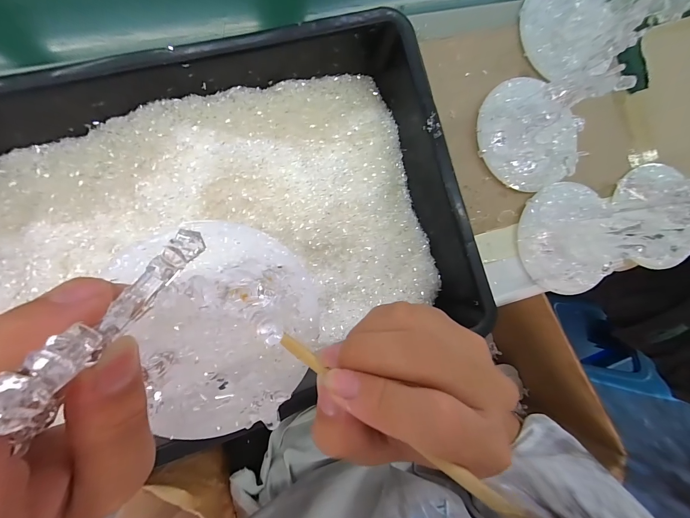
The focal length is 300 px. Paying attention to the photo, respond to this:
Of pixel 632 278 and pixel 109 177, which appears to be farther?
pixel 632 278

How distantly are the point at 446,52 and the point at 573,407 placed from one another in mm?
861

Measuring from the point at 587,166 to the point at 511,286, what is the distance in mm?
212

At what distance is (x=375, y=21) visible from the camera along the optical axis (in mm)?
228

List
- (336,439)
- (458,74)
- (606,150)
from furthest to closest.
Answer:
(606,150), (458,74), (336,439)

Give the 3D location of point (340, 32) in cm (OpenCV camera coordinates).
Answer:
(-0.4, -17.5, 22.9)

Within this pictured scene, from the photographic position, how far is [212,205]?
24.8 cm

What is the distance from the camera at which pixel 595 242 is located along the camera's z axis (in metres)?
0.345

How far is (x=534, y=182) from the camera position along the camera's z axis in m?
0.347

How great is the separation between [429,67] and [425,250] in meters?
0.217

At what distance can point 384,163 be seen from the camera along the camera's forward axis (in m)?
0.283

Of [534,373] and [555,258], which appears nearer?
[555,258]

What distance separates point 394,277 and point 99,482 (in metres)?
0.238

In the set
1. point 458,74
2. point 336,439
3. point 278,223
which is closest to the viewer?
point 336,439

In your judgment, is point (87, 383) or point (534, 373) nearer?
point (87, 383)

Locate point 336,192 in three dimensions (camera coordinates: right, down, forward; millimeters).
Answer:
(-8, -60, 270)

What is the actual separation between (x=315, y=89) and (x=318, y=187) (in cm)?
8.9

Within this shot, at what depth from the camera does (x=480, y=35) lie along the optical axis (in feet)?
1.138

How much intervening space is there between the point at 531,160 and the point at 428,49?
172 mm

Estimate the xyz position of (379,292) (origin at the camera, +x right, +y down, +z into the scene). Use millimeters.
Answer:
(33, 33, 288)

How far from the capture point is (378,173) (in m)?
0.282

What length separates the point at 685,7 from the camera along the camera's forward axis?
278mm

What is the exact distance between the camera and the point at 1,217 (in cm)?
24.0
